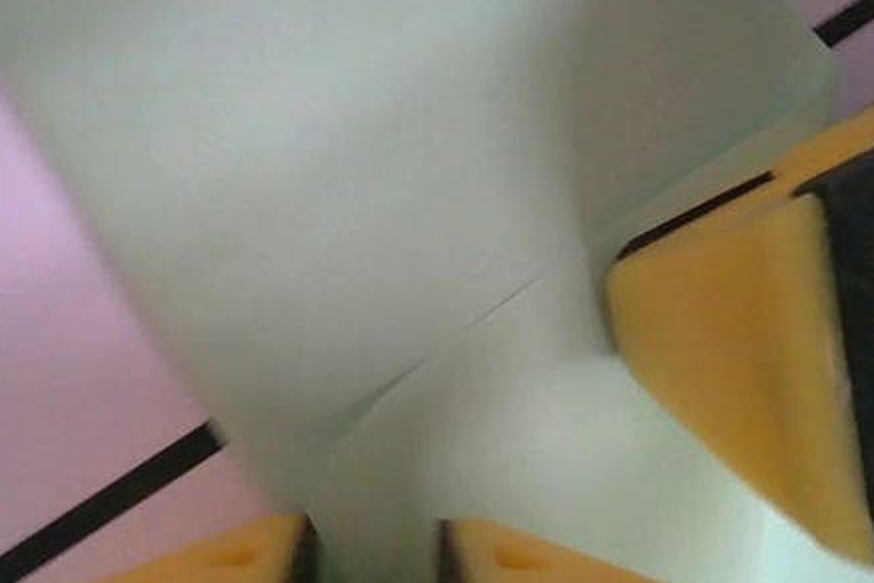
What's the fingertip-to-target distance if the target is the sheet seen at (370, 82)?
That's about 5.9 centimetres.
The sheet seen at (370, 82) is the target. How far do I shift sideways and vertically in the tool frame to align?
Go 0.1 centimetres left and 4.8 centimetres up.
